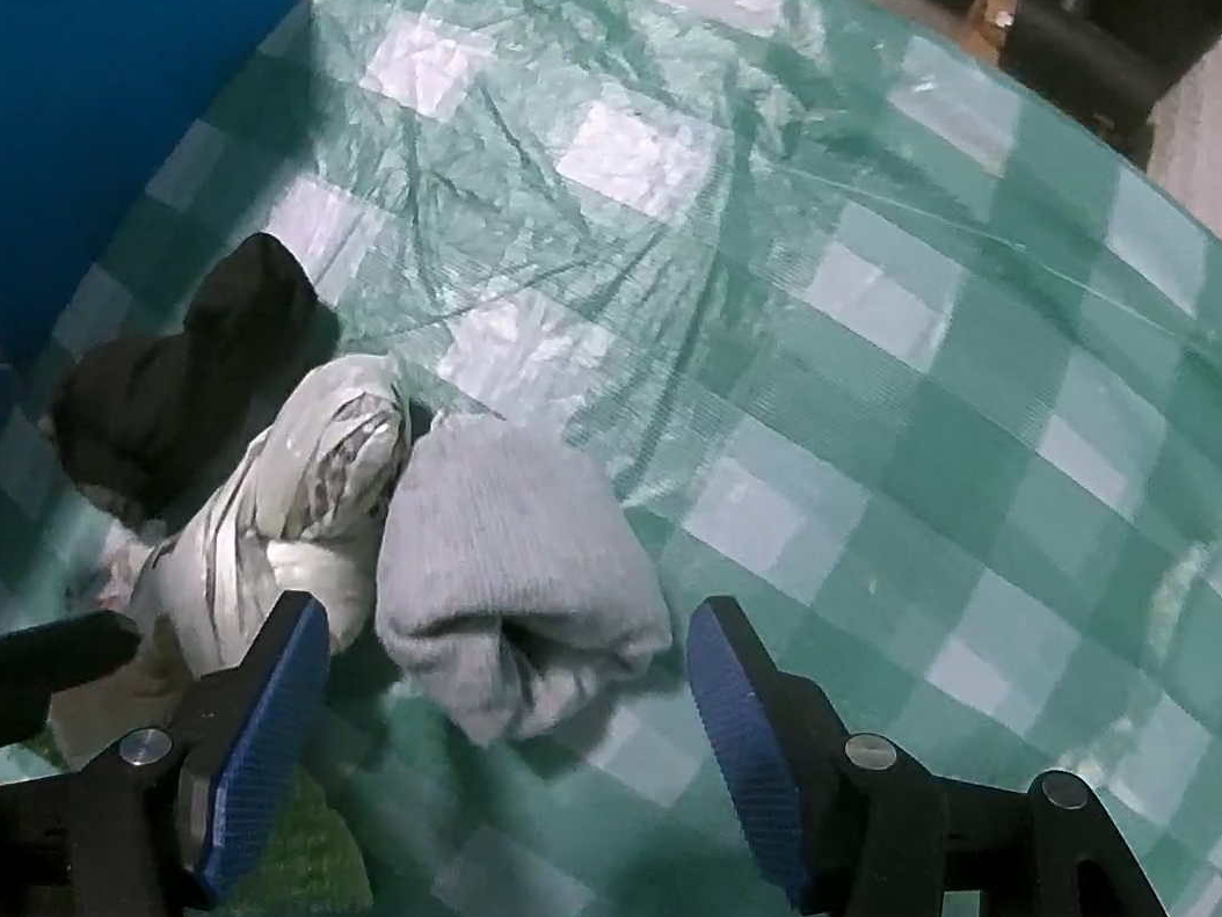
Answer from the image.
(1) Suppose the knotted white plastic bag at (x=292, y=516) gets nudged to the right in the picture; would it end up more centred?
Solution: Yes
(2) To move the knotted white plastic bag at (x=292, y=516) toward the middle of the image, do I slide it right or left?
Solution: Right
